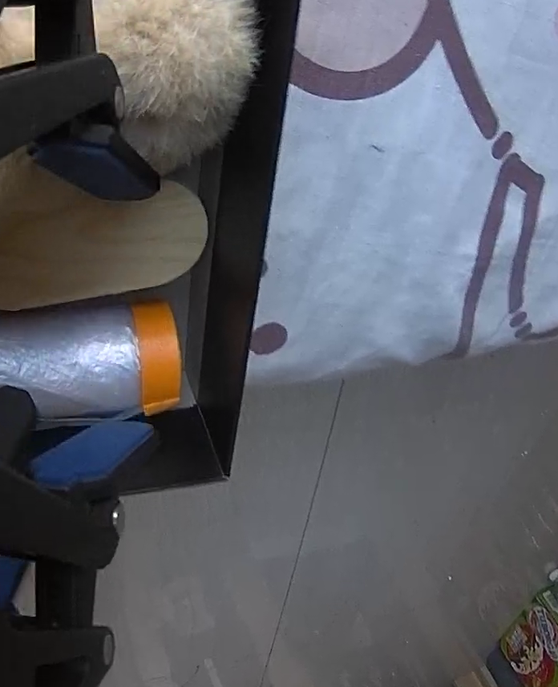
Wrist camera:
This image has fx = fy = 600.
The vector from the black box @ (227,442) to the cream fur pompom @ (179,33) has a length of 15.1 cm.
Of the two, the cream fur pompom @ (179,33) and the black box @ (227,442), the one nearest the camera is the cream fur pompom.
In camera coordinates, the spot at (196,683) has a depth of 96.4 cm.
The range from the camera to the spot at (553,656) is 125.9 cm.
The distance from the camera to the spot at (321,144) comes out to 23.3 cm.
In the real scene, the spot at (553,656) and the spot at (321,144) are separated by 151.5 cm, point to point.
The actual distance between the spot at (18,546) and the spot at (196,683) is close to 108.0 cm.
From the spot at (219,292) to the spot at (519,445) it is 71.7 cm.
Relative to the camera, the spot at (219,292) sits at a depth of 21.5 cm.
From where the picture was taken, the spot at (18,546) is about 7.1 cm away.
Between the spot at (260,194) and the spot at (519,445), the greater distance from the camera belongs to the spot at (519,445).
